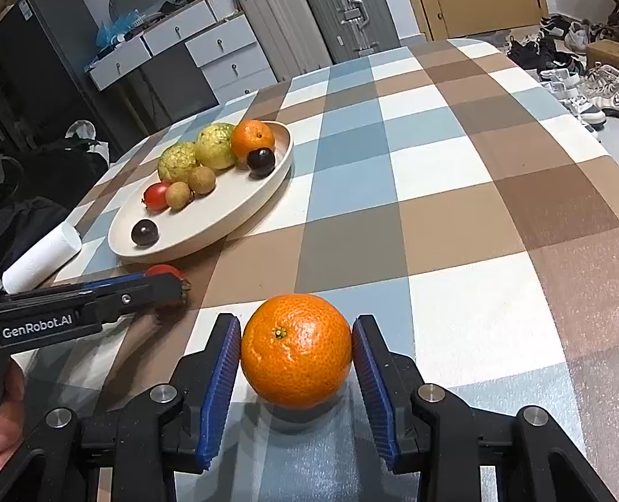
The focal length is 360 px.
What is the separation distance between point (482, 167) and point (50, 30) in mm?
2314

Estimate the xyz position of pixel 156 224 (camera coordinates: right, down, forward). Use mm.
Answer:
(-148, -25, 326)

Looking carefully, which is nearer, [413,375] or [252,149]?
[413,375]

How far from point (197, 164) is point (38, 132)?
236.9cm

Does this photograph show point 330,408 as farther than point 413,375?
Yes

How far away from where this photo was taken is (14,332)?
10.8 centimetres

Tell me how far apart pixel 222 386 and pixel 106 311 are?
0.323 ft

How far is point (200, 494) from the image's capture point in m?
0.129

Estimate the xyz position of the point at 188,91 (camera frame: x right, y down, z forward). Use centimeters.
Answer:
(-80.2, -106.1, 213.1)

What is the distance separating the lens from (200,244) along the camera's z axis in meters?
0.243

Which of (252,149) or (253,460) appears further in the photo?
(252,149)

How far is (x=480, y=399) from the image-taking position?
0.399 ft

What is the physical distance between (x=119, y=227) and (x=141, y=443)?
302mm

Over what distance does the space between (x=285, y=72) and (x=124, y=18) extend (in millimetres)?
1167

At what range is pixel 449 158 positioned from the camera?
0.238 metres

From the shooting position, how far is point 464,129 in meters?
0.258

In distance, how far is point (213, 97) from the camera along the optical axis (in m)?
2.167

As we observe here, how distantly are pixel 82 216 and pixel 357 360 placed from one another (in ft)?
1.718

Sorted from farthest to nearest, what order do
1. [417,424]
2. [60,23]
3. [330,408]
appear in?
[60,23]
[330,408]
[417,424]

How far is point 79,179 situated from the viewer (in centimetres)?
74.5

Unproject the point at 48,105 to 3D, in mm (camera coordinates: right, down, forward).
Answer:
(-1641, -909, 1682)

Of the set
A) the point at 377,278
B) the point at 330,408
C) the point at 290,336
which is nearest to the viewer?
the point at 290,336

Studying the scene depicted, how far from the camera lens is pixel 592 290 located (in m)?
0.128
